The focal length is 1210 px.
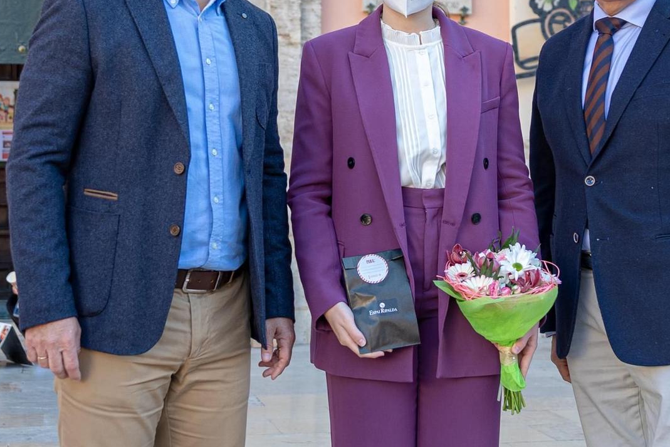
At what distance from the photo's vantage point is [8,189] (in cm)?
292

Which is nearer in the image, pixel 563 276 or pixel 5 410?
pixel 563 276

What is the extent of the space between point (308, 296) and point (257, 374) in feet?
19.1

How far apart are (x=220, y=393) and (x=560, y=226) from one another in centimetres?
103

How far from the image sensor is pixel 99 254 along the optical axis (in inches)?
116

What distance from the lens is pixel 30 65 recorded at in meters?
2.96

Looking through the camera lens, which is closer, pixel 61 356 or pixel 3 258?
pixel 61 356

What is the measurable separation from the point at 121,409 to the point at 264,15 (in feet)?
3.79

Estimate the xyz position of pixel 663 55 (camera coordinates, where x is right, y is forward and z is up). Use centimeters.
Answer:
(87, 314, 44)

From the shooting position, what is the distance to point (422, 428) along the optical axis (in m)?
3.08

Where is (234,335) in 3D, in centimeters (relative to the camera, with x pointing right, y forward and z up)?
(-25, 312, -28)

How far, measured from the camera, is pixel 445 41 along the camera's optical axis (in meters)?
3.19

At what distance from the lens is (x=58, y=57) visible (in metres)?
2.93

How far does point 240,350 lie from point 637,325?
1024 millimetres

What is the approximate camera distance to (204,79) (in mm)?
3084

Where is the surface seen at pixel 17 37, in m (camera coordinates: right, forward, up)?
(-2.56, 9.89, 1.51)

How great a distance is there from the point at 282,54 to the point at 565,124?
641cm

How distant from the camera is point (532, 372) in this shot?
9.01 meters

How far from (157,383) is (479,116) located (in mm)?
1048

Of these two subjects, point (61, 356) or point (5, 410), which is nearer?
point (61, 356)

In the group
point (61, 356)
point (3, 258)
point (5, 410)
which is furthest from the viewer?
point (3, 258)

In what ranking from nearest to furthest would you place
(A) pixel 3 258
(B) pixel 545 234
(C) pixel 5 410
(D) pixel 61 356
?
1. (D) pixel 61 356
2. (B) pixel 545 234
3. (C) pixel 5 410
4. (A) pixel 3 258

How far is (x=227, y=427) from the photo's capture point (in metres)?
3.10
